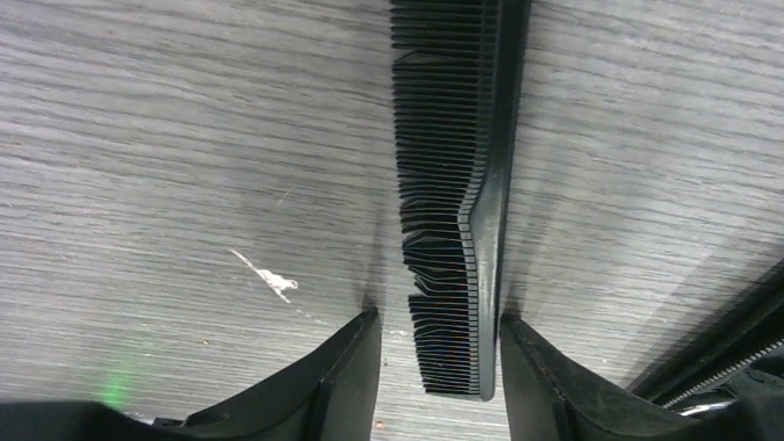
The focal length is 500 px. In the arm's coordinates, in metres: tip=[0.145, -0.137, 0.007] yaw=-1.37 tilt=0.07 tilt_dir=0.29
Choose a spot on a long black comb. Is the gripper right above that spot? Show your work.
Long black comb: pixel (458, 22)
Where the gripper would land: (438, 326)
Offset right in the image ≈ 0.005 m
Offset up in the image ≈ 0.088 m
Image right, in the arm's axes = (cos(yaw), sin(yaw)) = (cos(-1.37), sin(-1.37)) = (0.199, -0.980)
Image up, in the arm's axes = (-sin(yaw), cos(yaw)) = (0.980, 0.199)
Move = offset right × image right + offset up × image up = 0.005 × (0.199, -0.980) + 0.088 × (0.980, 0.199) = (0.087, 0.013) m
Target = tip + move = (0.145, -0.137) + (0.087, 0.013) = (0.232, -0.124) m
Distance to move = √(0.087² + 0.013²) = 0.088 m
Lined up (within 0.02 m)? 0.088 ≥ 0.02, so no
